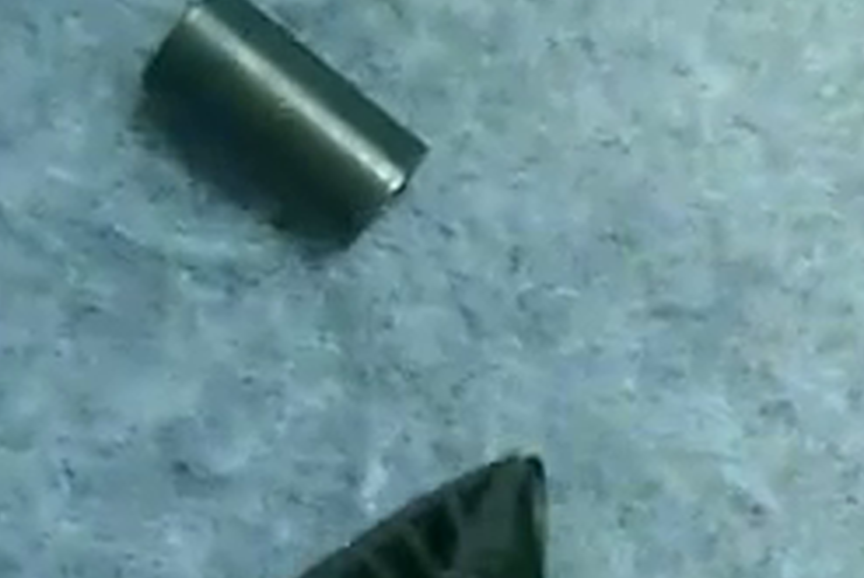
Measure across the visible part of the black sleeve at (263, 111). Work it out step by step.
Physical size ≈ 3.5 cm
Endpoints: (168, 33), (382, 208)
Size in the image = √((382 − 168)² + (208 − 33)²) = 276 px
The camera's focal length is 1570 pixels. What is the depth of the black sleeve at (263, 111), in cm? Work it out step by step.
Distance = focal length × physical size ÷ size in the image = 1570 × 3.5 ÷ 276 = 19.9 cm
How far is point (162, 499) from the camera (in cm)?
21.5
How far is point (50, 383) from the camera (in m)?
0.21
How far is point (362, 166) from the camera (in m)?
0.20
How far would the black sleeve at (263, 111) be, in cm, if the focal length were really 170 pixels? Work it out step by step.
Distance = focal length × physical size ÷ size in the image = 170 × 3.5 ÷ 276 = 2.2 cm
